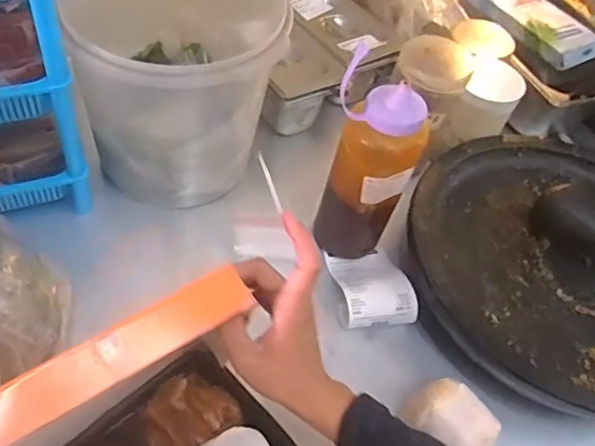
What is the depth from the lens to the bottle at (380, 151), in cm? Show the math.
Opposite edges: (366, 44), (326, 254)
Real span across the view ~ 22.1 cm
Span in the image = sqrt((366 - 326)**2 + (254 - 44)**2) = 214 px
Focal length ~ 580 px
Distance from the camera = focal length * real span / span in the image = 580 * 22.1 / 214 = 59.9 cm
